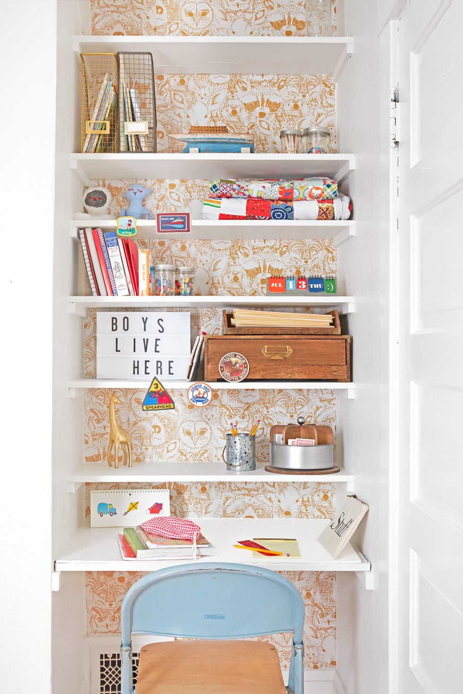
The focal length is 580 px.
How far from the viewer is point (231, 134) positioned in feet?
6.56

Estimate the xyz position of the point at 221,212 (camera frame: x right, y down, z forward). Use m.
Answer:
(-0.04, -0.47, 1.99)

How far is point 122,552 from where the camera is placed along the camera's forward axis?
1.78 m

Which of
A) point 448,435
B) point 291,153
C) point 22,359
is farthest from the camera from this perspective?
point 291,153

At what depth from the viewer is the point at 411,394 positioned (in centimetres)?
142

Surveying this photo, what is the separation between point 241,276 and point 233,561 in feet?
3.39

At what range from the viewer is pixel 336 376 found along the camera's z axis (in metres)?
1.97

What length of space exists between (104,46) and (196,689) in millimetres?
2009

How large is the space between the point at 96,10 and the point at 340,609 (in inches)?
97.3

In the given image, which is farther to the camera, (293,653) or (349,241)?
(349,241)

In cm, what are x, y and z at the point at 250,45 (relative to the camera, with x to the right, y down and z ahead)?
(7, -105, 200)

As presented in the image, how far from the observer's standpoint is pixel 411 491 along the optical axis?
1430 millimetres

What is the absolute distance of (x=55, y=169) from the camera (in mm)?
1735

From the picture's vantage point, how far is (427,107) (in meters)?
1.34

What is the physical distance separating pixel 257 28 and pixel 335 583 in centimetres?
217

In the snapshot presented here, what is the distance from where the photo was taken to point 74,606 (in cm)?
204

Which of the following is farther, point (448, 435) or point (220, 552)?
point (220, 552)

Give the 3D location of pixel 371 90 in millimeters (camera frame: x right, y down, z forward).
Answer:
(420, -769, 1726)

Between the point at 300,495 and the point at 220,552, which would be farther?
the point at 300,495

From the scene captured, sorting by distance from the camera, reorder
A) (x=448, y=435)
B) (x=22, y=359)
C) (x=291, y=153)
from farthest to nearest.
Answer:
(x=291, y=153)
(x=22, y=359)
(x=448, y=435)

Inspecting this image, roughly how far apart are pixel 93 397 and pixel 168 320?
423 mm

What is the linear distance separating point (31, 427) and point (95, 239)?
673mm

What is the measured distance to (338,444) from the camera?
221 cm
